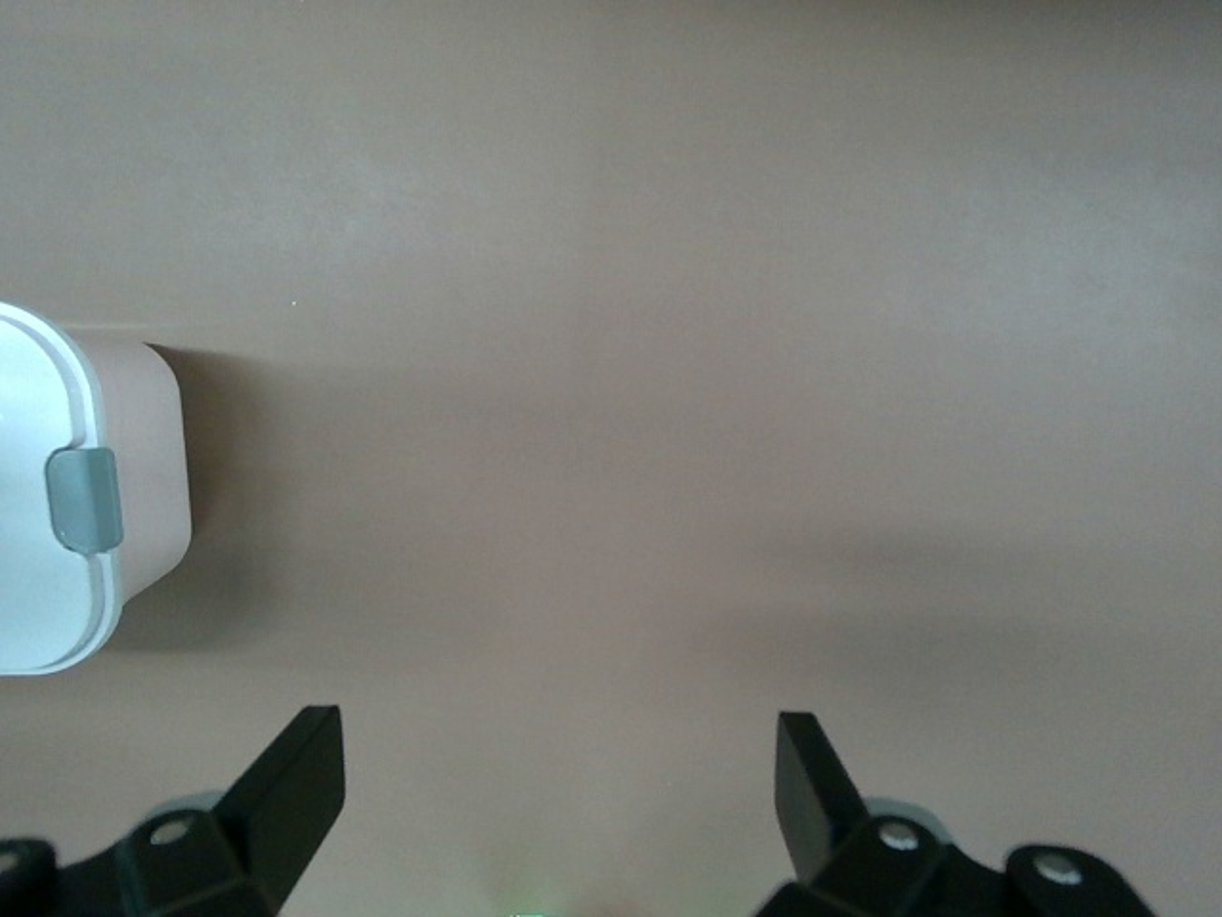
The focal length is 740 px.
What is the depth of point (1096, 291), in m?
0.57
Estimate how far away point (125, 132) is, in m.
0.55
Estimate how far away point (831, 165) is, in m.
0.56
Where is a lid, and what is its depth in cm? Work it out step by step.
Position in the image: (62, 524)
Edge pixels: (61, 333), (61, 669)
Size in the image = 669 - 333 = 336 px
Real size: about 21.2 cm
Depth = focal length * real size / size in the image = 740 * 21.2 / 336 = 46.7 cm
